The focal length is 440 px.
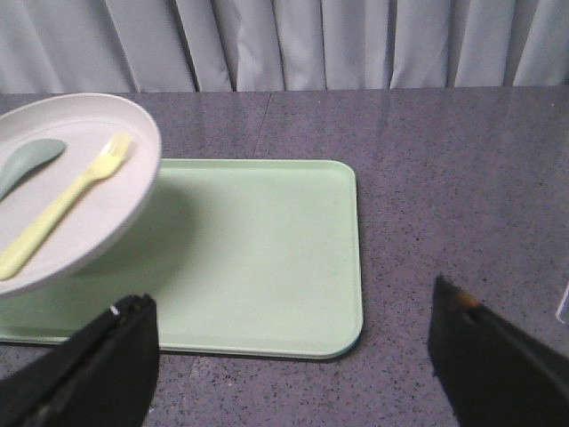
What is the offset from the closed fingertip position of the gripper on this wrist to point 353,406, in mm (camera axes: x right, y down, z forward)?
(46, 107, 185)

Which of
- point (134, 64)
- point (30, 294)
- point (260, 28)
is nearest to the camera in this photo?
point (30, 294)

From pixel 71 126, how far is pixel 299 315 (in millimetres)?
299

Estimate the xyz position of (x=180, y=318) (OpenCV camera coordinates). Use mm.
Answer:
(-84, 95, 365)

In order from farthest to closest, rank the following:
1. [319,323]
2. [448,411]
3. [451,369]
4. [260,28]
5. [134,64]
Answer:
[134,64], [260,28], [319,323], [448,411], [451,369]

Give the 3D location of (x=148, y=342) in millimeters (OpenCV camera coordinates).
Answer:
(-33, 35, 110)

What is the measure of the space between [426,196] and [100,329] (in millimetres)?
437

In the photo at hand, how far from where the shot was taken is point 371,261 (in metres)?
0.409

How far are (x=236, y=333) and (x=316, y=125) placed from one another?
36.4 cm

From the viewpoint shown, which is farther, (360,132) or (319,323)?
(360,132)

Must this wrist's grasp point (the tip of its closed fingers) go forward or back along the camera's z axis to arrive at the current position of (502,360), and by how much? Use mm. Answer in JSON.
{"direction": "back", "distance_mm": 36}

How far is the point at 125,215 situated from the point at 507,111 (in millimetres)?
547

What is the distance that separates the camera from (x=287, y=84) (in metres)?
0.749

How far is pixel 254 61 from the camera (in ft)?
2.376

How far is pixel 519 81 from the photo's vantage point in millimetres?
690

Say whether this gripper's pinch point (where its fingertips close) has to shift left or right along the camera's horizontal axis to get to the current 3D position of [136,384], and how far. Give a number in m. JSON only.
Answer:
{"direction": "left", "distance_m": 0.037}

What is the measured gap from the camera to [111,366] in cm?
9.1

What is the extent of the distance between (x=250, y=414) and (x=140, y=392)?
221 mm

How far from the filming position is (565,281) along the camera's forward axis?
37.7 centimetres

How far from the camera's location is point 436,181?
1.647 ft

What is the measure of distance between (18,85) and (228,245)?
604 millimetres

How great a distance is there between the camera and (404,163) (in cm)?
53.8

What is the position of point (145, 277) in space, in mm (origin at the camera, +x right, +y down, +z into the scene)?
(-125, 68, 404)

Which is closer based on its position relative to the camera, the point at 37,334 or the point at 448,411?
the point at 448,411

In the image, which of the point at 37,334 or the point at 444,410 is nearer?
the point at 444,410

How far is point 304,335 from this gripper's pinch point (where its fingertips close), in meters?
0.240

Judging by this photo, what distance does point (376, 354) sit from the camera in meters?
0.332
